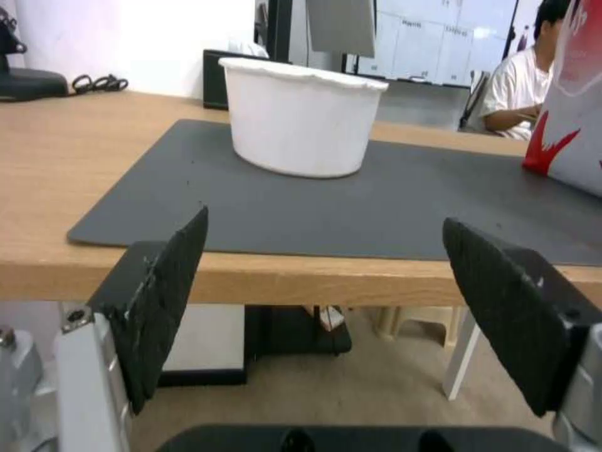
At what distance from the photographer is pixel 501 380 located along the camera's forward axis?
1.297m

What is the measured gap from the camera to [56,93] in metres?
0.584

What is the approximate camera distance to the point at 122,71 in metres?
0.757

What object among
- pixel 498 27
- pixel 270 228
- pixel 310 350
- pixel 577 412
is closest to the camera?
pixel 577 412

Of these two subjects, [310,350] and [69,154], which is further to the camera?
[310,350]

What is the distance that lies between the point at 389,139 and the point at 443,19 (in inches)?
107.06

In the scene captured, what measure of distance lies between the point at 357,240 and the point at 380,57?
285.6 cm

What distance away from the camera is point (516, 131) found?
184.1 centimetres

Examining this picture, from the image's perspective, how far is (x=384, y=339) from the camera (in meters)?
1.400

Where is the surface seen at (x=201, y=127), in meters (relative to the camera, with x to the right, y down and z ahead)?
(-0.173, -0.130, 0.537)

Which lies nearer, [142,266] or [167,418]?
[142,266]

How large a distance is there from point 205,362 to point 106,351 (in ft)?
3.616

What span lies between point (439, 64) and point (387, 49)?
0.545 meters

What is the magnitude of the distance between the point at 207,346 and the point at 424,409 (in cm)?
81.6

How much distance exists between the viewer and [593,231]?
36.4cm

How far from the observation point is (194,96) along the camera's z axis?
2.620 ft

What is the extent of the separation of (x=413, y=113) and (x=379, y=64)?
2.020 ft

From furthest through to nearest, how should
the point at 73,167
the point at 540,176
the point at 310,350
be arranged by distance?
the point at 310,350 > the point at 540,176 > the point at 73,167

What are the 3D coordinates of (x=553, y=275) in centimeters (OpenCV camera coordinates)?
(7.2, 1.1, 8.5)

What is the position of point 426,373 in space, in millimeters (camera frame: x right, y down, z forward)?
(529, 465, 1273)

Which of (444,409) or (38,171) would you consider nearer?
(38,171)

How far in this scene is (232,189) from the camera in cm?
32.8

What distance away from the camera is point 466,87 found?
9.906 ft
